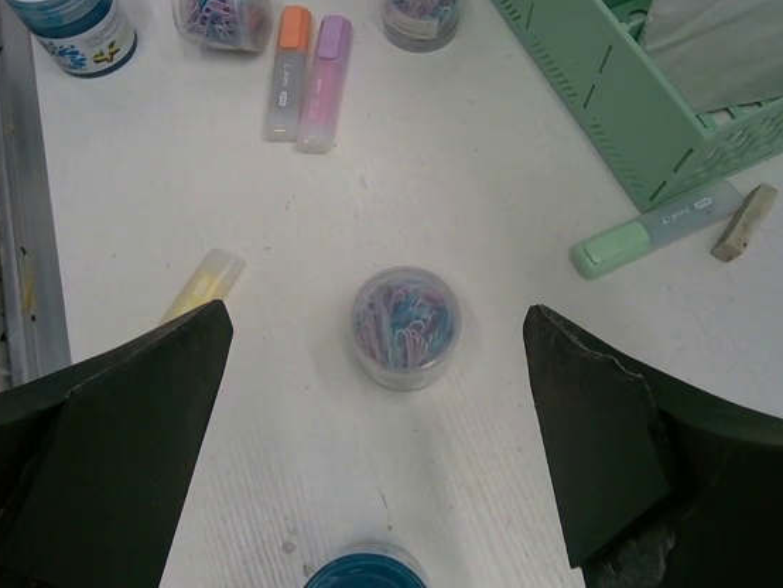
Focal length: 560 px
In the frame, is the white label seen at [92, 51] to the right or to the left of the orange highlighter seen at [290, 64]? left
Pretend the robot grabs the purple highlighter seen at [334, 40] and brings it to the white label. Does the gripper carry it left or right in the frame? left
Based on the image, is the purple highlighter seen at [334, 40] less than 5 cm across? Yes.
